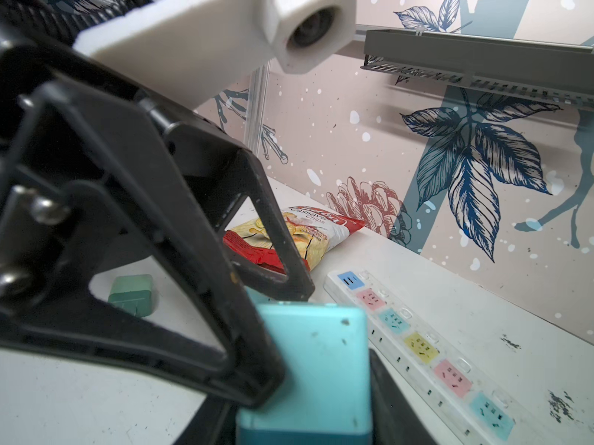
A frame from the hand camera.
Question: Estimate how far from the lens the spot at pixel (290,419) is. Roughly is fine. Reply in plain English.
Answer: From the lens, the spot at pixel (290,419) is about 7 cm away.

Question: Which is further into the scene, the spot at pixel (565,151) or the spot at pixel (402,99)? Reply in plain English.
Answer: Seen from the camera, of the spot at pixel (565,151) and the spot at pixel (402,99) the further one is the spot at pixel (402,99).

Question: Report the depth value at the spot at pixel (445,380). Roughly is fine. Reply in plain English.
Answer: The distance from the camera to the spot at pixel (445,380) comes out to 28 cm.

